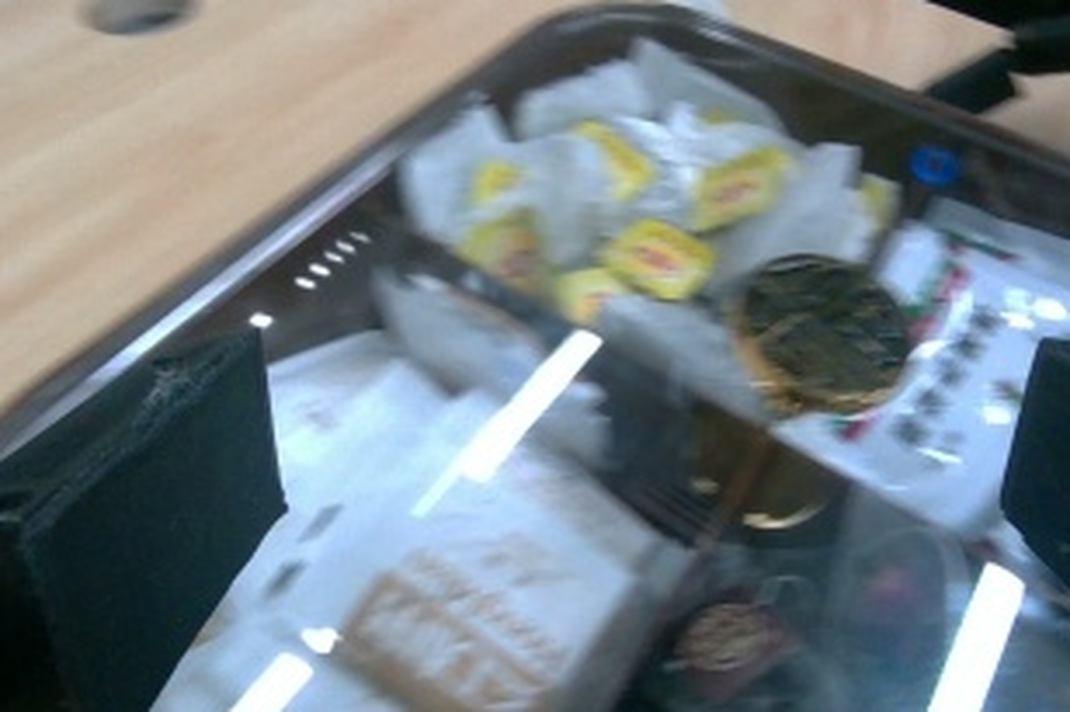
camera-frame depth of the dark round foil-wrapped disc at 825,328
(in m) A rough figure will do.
0.13 m
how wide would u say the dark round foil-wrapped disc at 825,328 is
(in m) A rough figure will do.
0.03 m
